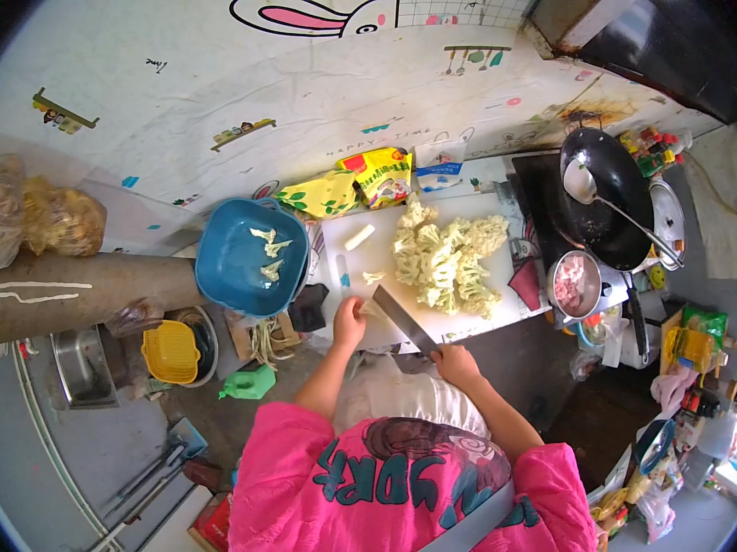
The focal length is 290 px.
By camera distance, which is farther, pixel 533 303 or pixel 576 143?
pixel 533 303

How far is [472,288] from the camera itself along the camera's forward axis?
0.611 meters

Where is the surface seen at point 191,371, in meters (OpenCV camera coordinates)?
(-0.640, 0.337, 0.841)

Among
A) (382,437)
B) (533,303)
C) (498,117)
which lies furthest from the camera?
(533,303)

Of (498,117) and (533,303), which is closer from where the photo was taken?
(498,117)

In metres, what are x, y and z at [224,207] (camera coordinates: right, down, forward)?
(-0.308, -0.151, 0.543)

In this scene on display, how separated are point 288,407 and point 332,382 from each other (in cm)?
10.9

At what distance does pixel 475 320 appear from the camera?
2.079ft

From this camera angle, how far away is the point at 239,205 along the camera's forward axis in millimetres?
549

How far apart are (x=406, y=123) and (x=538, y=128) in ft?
1.198

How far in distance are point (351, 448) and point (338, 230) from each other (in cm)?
49.1

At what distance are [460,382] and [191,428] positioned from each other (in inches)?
63.16

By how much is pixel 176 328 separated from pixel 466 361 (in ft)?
3.049

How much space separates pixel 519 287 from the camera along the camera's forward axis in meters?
0.632

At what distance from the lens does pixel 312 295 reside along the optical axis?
2.153ft

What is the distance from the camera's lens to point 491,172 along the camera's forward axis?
660 mm

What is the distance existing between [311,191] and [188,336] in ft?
2.310

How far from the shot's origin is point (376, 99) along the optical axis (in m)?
0.334

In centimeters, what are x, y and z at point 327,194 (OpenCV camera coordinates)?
(-7.8, -15.8, 53.0)

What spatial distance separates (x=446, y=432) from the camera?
290 millimetres

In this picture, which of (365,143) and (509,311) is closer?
(365,143)

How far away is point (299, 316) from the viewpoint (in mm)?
662

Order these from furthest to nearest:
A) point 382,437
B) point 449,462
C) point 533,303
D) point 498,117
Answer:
point 533,303 → point 498,117 → point 382,437 → point 449,462
